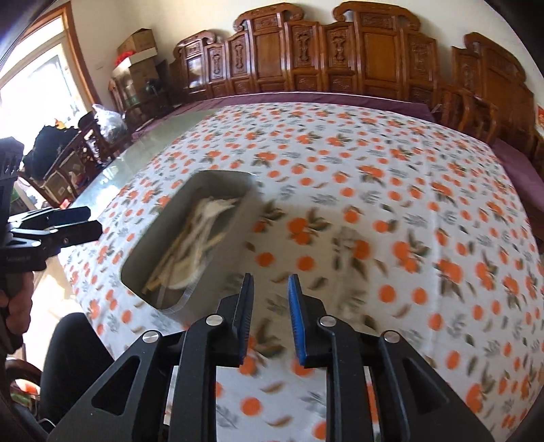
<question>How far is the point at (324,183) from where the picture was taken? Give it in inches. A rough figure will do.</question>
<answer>13in</answer>
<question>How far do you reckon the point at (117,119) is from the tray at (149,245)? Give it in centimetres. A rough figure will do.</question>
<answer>188cm</answer>
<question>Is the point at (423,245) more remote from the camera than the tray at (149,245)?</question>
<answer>nope</answer>
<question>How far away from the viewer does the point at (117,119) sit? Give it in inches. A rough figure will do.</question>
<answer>51in</answer>
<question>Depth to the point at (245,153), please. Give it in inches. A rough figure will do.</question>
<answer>17in</answer>
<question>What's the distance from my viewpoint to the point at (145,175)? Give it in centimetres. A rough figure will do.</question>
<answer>48cm</answer>
